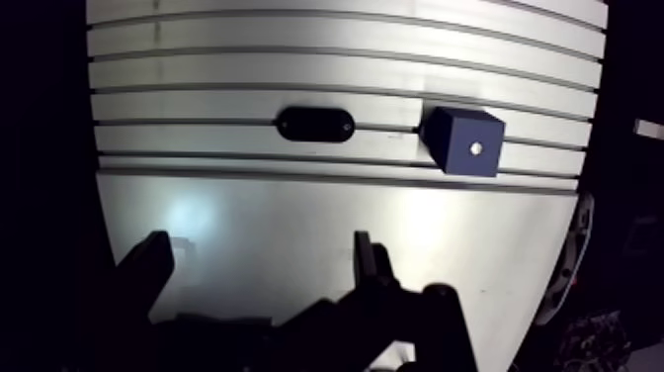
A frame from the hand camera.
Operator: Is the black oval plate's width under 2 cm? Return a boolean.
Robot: False
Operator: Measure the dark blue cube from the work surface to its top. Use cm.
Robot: 6.7
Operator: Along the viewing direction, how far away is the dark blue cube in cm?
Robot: 44.7
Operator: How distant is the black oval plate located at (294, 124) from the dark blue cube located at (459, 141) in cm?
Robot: 21.4
